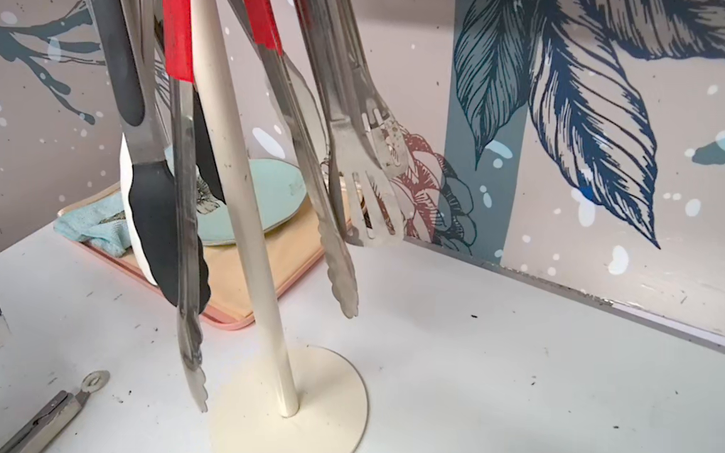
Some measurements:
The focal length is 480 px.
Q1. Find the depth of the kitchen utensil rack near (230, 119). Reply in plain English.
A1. The kitchen utensil rack near (230, 119) is at a depth of 26.9 cm.

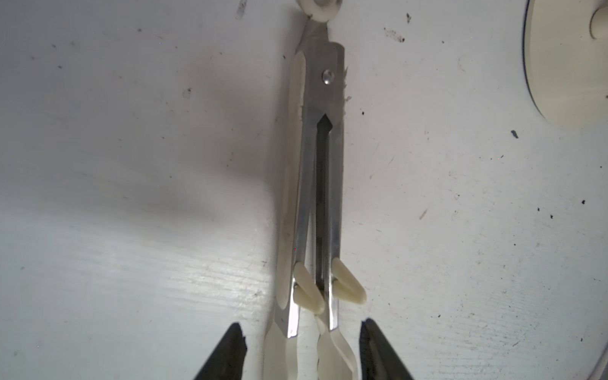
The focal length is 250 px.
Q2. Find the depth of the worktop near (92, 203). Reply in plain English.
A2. The worktop near (92, 203) is at a depth of 11.2 cm.

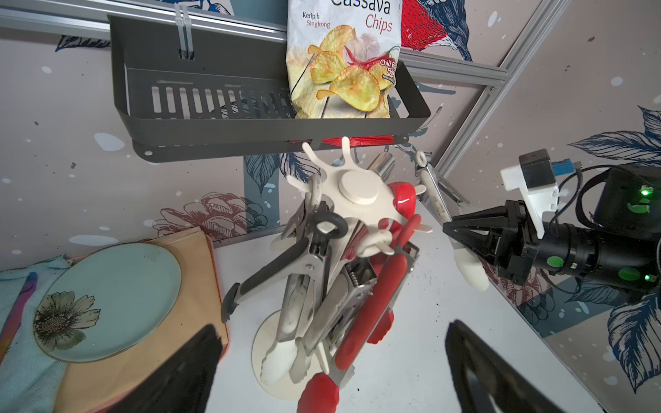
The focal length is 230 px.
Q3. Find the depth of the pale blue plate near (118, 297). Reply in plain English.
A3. The pale blue plate near (118, 297) is at a depth of 41.6 cm.

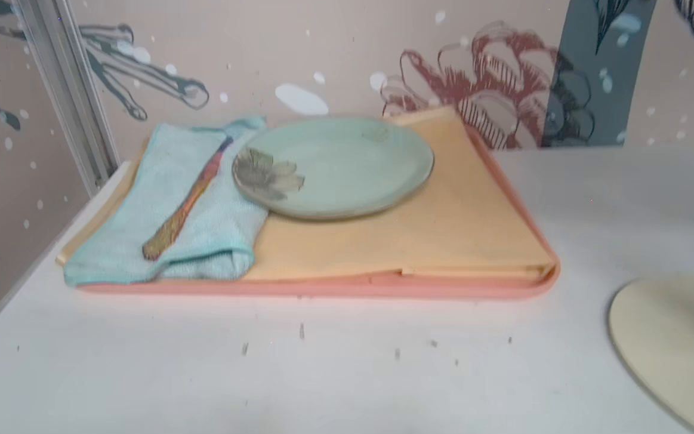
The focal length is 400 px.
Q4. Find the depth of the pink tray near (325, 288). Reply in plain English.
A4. The pink tray near (325, 288) is at a depth of 29.7 cm.

